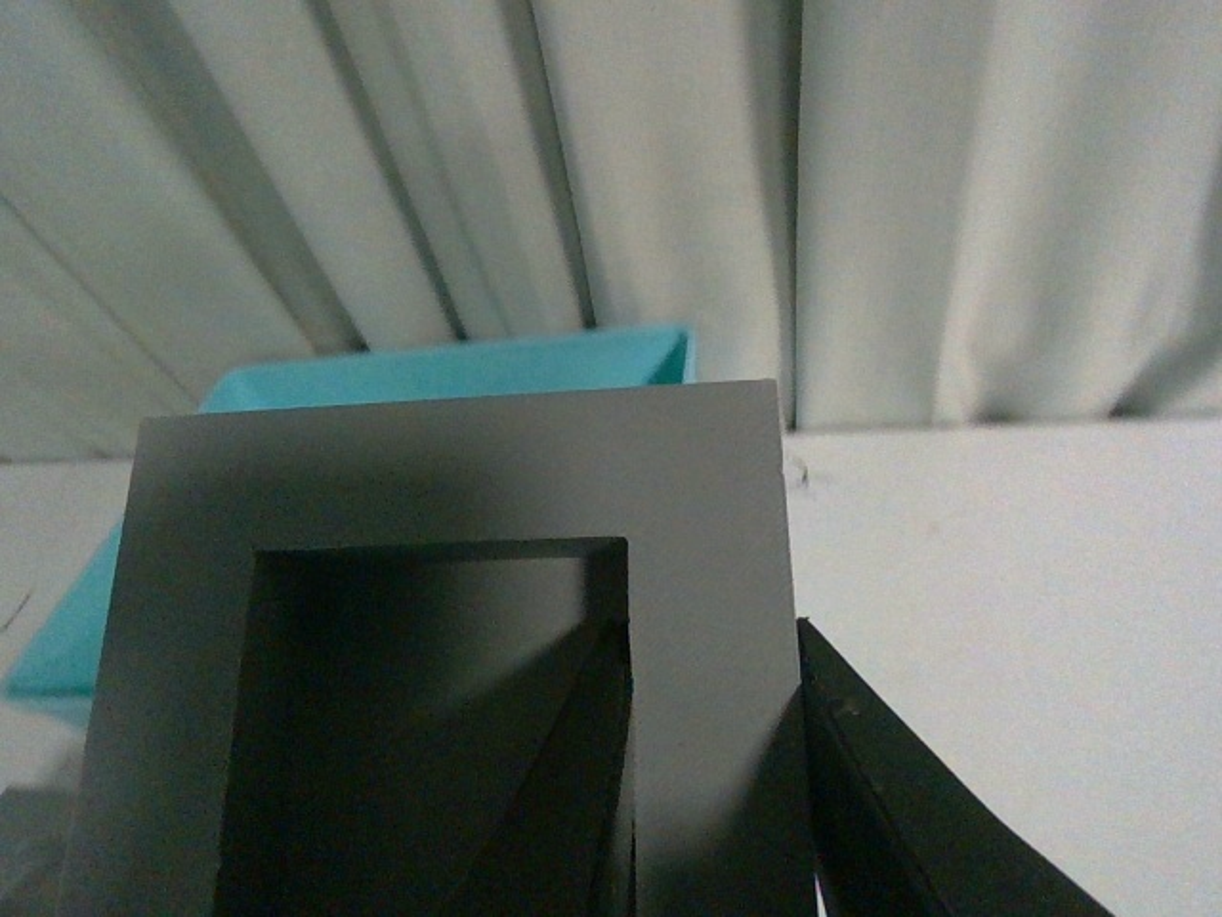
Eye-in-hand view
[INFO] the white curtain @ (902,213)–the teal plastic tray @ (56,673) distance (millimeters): 468
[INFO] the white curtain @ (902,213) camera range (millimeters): 357
